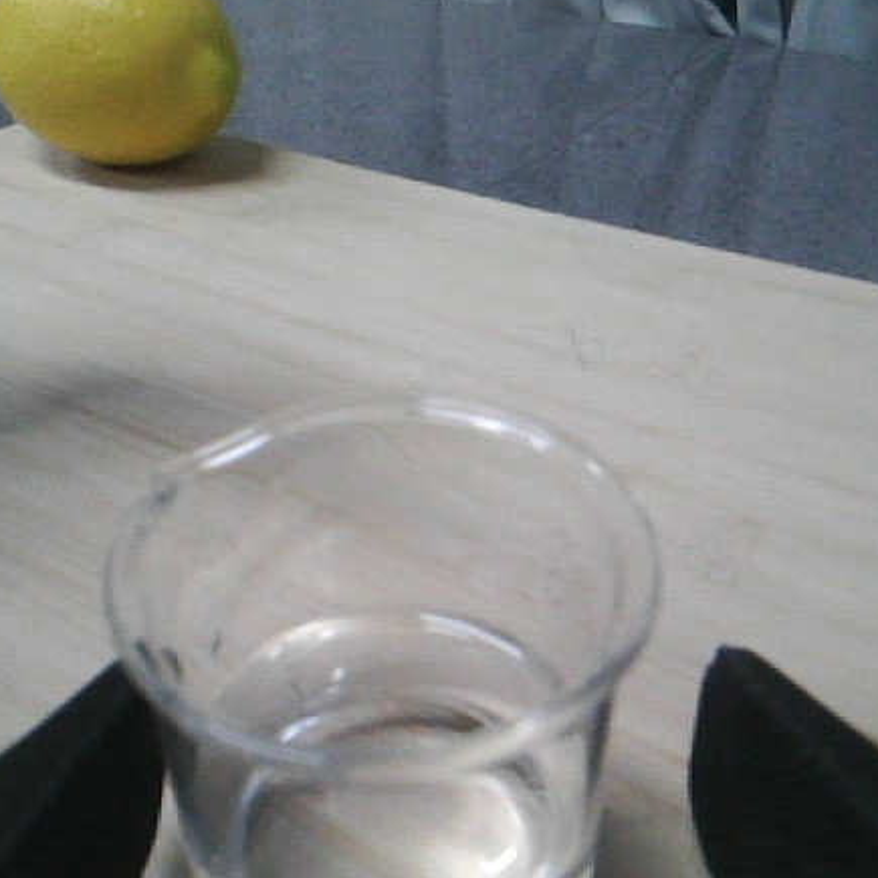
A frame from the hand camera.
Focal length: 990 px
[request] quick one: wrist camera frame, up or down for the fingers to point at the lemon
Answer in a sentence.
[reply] Seen from the hand camera, aiming at the lemon calls for a shift up.
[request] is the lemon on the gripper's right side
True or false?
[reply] false
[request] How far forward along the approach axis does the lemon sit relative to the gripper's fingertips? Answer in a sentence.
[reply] The remaining forward travel before the fingers are even with the lemon is 0.219m.
